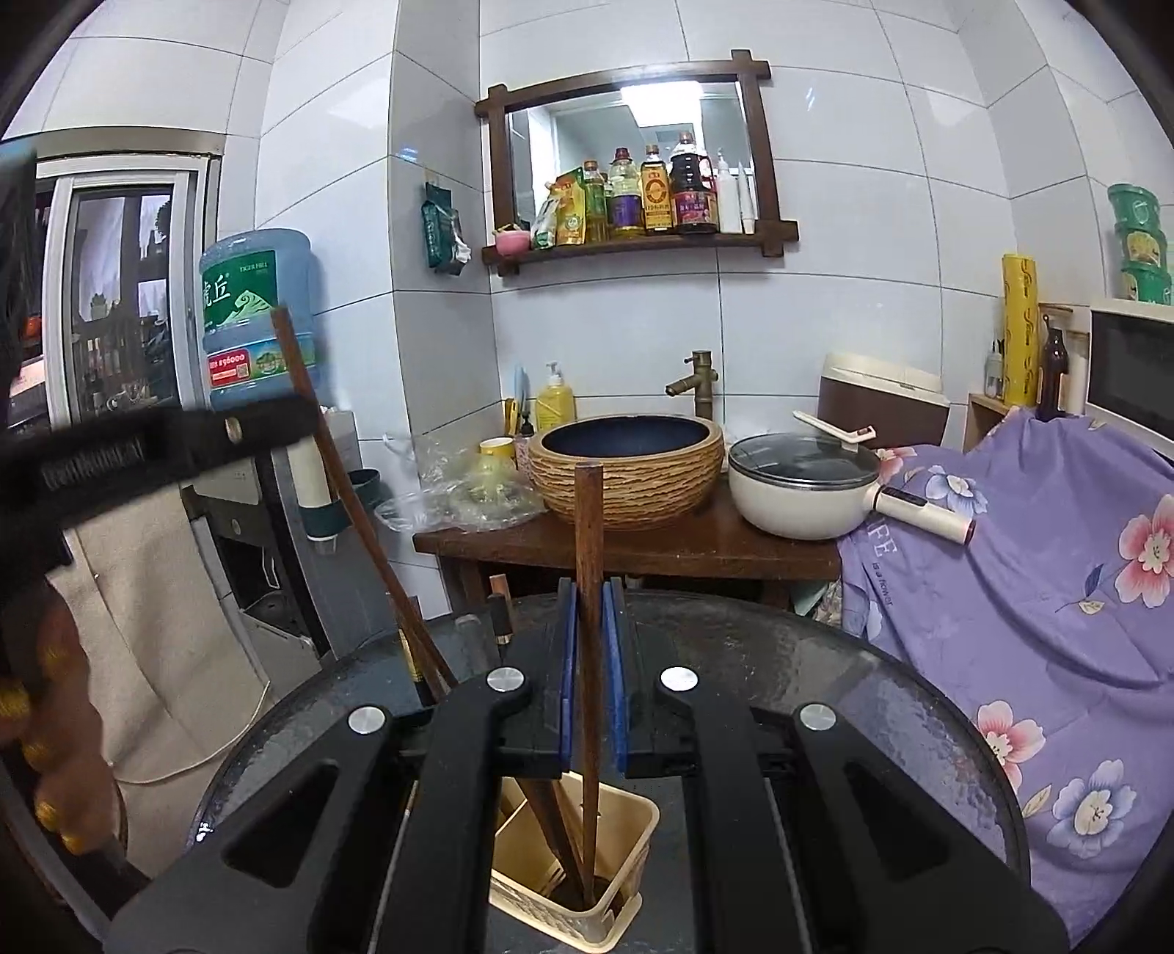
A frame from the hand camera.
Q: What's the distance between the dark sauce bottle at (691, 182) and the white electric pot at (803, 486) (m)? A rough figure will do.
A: 0.68 metres
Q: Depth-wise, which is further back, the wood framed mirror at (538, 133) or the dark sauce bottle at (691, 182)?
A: The wood framed mirror
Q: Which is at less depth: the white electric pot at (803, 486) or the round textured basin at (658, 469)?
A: The white electric pot
